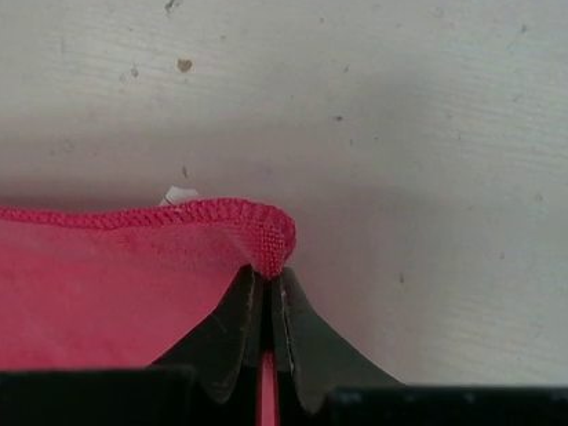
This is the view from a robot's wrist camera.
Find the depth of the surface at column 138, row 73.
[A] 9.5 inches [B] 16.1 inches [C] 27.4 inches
A
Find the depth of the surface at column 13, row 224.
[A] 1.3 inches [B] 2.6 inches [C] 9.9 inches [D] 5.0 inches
C
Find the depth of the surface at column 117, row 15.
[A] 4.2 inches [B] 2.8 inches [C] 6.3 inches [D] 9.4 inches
D
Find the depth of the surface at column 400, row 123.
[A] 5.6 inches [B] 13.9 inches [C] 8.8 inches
C
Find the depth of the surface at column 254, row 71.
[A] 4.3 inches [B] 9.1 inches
B
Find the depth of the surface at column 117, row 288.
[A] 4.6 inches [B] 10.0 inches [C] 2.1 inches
B
